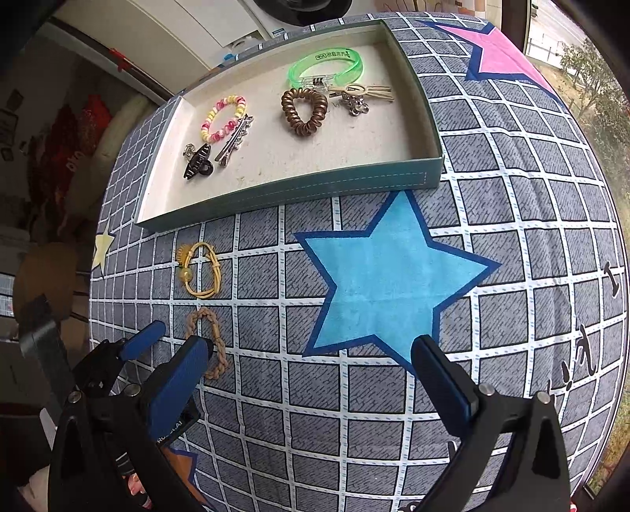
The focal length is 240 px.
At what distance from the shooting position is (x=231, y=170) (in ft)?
0.684

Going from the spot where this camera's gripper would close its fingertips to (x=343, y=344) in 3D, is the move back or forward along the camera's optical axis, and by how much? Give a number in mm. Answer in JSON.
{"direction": "forward", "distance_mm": 20}

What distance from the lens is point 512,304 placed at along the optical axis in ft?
0.363

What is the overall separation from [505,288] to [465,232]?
0.045 metres

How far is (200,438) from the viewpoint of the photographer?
0.182 meters

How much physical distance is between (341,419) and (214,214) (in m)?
0.192

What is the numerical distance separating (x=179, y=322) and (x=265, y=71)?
31.0 centimetres

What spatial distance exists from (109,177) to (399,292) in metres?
0.598

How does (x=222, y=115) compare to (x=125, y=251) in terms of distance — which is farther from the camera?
(x=125, y=251)

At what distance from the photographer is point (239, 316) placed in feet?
0.598

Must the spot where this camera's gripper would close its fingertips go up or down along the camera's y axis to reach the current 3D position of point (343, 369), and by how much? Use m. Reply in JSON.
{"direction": "down", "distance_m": 0.029}

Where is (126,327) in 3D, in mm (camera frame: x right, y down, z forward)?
(-247, 79, 254)

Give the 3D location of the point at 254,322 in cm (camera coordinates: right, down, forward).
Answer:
(-4.0, 4.0, 17.6)

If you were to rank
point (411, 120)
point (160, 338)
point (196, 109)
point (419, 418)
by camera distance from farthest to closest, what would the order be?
point (196, 109), point (160, 338), point (411, 120), point (419, 418)

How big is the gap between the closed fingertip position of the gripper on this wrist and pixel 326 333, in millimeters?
29

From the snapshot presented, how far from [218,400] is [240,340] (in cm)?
6.3

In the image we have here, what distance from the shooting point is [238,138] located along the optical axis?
0.207 meters

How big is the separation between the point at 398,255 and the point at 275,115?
17.7 cm

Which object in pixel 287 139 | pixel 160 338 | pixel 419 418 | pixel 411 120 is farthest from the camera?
pixel 160 338

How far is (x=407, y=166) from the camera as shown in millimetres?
119

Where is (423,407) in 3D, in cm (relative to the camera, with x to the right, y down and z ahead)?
(7.3, 8.8, 12.2)

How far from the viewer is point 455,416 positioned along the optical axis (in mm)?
61

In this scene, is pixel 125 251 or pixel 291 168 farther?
pixel 125 251

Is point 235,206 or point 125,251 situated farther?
point 125,251

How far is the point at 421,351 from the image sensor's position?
3.64 inches

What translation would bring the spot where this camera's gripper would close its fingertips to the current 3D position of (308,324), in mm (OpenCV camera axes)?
(-1, 1, 32)

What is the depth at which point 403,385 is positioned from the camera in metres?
0.131
